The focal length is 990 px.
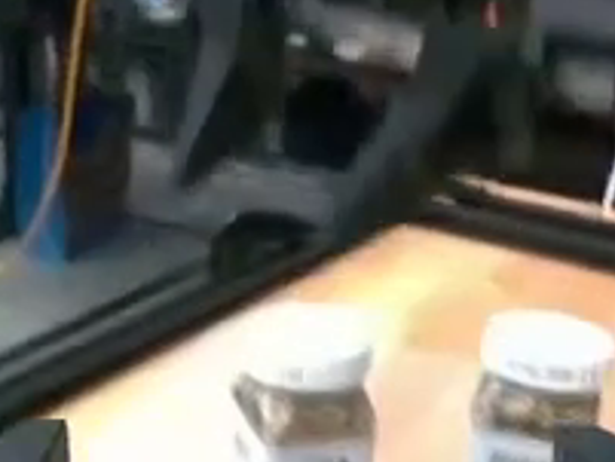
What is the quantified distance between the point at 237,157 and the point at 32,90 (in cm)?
276.3

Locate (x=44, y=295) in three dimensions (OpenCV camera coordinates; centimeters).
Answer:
(-79.6, 19.4, 291.3)

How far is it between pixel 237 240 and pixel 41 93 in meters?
2.389

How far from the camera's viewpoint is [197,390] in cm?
53.2

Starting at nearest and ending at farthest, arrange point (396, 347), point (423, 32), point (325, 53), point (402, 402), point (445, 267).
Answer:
point (423, 32), point (325, 53), point (402, 402), point (396, 347), point (445, 267)

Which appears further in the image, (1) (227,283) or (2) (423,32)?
(1) (227,283)

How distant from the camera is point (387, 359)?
0.591 meters

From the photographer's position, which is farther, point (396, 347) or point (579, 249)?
point (579, 249)

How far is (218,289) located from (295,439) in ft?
1.066

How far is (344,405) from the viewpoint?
0.328 meters

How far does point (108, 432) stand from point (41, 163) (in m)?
2.664

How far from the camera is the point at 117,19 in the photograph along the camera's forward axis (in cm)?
286.4

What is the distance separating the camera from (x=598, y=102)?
315mm

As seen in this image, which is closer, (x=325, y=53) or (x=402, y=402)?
(x=325, y=53)

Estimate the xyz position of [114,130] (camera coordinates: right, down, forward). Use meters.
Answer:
(-0.634, -0.326, 3.204)

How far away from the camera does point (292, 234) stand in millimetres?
736

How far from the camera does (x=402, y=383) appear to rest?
56.6cm

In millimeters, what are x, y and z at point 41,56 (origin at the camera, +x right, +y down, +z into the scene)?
(-793, -514, 2897)

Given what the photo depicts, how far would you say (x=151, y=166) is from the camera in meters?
3.980

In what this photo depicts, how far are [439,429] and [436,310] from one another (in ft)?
0.534

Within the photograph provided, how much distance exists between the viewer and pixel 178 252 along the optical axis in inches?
131.51

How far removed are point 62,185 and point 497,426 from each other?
2780 mm

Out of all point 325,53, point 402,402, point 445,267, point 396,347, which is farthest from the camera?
point 445,267
